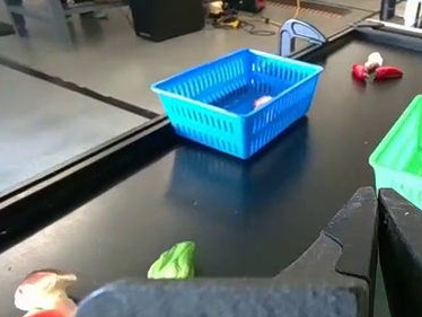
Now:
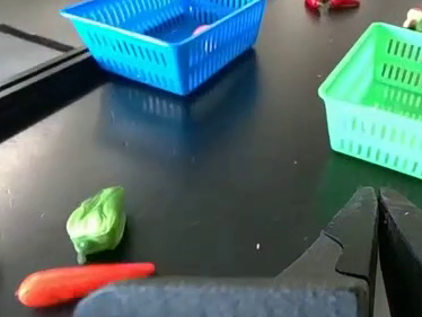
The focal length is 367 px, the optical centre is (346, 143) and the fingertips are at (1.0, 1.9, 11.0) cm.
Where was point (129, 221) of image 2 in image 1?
[197, 272]
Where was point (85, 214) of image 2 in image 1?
[163, 266]
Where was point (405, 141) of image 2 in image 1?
out of view
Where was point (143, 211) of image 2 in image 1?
[207, 262]
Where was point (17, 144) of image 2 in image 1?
[107, 200]
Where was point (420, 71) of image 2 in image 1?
out of view
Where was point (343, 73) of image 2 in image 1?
[391, 143]
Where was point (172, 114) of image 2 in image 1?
[233, 176]
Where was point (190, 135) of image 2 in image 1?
[249, 196]
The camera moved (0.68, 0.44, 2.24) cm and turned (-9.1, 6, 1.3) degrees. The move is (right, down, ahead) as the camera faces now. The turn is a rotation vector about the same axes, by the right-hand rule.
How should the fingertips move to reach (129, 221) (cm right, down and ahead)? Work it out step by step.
In image 1: (197, 272)
Lens distortion: small
Corrected for the turn = (197, 272) rotated by (9.1, -6, -1.3) degrees = (160, 218)
Disparity in x = 160 - 129 = 31 px
Pixels from centre = 160 - 346 = -186 px
Depth = (focal length * move right - pixels from centre * move ahead) / disparity = (367 * 0.68 - (-186) * 2.24) / 31 = (249.56 - (-416.64)) / 31 = 666.2 / 31 = 21.5 cm
Right of the camera: about -12.9 cm
Down from the camera: about 4.6 cm
Offset = (right, down, depth) - fingertips = (-12.9, 4.6, 21.5) - (1.0, 1.9, 11.0) = (-13.9, 2.7, 10.5) cm
Between the fingers? no
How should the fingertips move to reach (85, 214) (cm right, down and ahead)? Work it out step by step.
In image 1: (163, 266)
Lens distortion: small
Corrected for the turn = (163, 266) rotated by (9.1, -6, -1.3) degrees = (123, 214)
Disparity in x = 123 - 85 = 38 px
Pixels from centre = 123 - 346 = -223 px
Depth = (focal length * move right - pixels from centre * move ahead) / disparity = (367 * 0.68 - (-223) * 2.24) / 38 = (249.56 - (-499.52)) / 38 = 749.08 / 38 = 19.7 cm
Right of the camera: about -14.2 cm
Down from the camera: about 3.9 cm
Offset = (right, down, depth) - fingertips = (-14.2, 3.9, 19.7) - (1.0, 1.9, 11.0) = (-15.2, 2.0, 8.7) cm
Between the fingers? no
